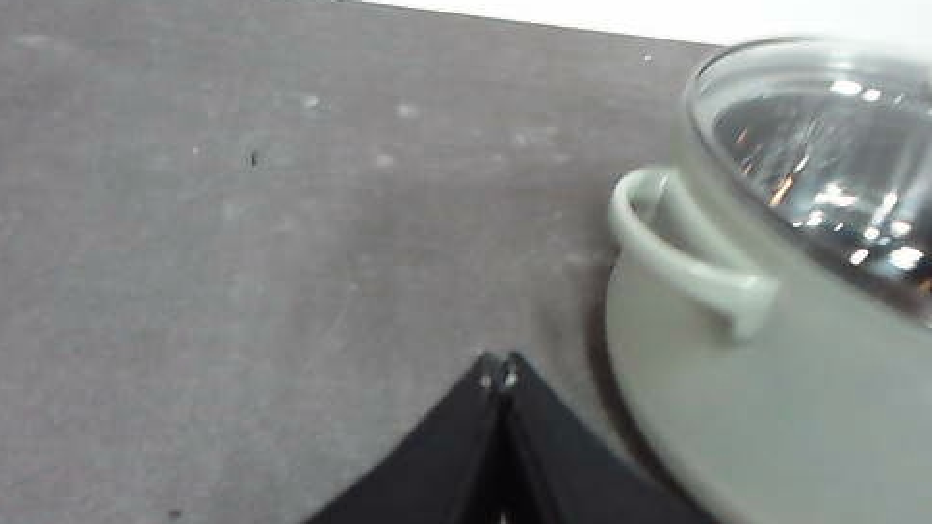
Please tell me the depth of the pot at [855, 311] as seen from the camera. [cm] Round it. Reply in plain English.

The depth is 27 cm.

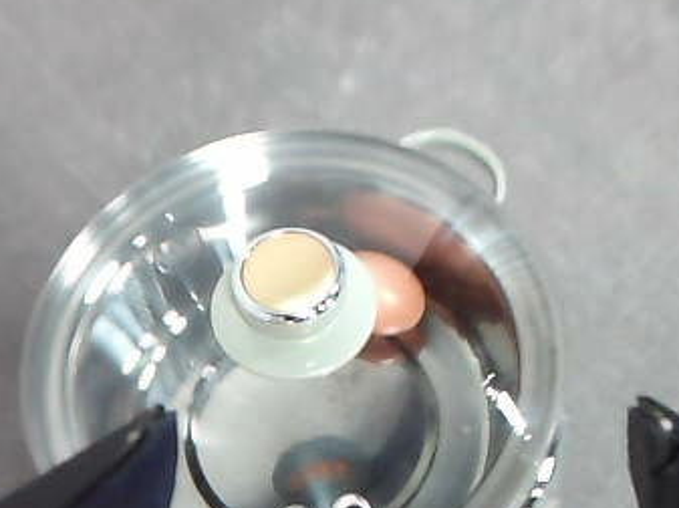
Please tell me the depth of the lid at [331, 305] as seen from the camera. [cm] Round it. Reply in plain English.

The depth is 37 cm.

